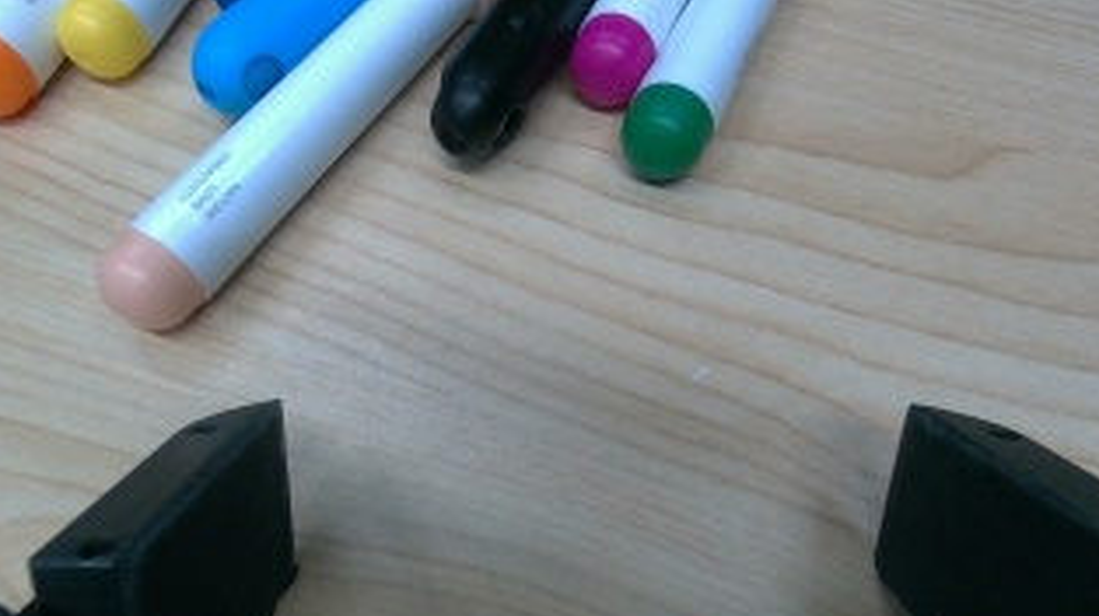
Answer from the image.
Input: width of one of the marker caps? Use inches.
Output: 0.5 inches
